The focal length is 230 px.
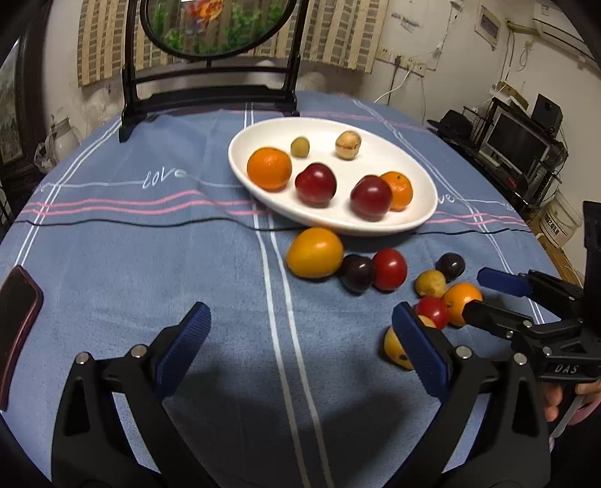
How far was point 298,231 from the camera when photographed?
0.680 feet

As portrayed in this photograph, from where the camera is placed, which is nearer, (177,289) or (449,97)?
(177,289)

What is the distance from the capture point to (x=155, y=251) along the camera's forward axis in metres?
0.17

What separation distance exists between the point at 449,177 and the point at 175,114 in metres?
0.55

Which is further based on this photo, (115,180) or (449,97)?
(449,97)

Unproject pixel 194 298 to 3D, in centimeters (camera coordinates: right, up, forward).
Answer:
(-7.4, -4.2, 14.5)

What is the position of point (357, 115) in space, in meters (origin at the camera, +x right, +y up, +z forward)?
(0.133, 0.288, 0.475)

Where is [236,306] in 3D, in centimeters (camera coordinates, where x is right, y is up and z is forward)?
(-4.4, -4.7, 14.8)

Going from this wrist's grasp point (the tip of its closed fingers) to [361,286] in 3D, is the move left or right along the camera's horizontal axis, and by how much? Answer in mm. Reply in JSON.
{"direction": "right", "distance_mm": 44}

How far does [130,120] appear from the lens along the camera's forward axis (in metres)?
0.32

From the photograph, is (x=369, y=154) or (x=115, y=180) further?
(x=369, y=154)

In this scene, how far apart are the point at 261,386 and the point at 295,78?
493mm

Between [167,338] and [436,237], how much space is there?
262 mm

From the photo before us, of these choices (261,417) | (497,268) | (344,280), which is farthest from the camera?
(497,268)

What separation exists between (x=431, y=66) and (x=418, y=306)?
1.44m

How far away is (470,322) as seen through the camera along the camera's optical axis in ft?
0.38

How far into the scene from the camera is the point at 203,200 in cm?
19.9

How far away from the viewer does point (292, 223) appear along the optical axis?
209 millimetres

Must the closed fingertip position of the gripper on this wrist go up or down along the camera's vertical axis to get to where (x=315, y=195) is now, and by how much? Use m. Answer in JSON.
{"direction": "up", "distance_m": 0.074}

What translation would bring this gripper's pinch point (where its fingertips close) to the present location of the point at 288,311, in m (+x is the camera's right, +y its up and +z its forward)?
(-0.008, -0.015, 0.023)

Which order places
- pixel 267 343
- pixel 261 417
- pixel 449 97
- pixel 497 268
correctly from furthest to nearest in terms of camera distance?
1. pixel 449 97
2. pixel 497 268
3. pixel 267 343
4. pixel 261 417

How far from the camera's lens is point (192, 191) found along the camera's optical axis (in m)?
0.20

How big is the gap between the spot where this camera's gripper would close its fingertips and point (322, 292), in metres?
0.04

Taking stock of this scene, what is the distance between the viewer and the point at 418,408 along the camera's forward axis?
0.354 feet

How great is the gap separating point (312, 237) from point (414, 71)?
1.35m

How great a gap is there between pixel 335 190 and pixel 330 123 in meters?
0.19

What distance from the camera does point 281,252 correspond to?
19.0cm
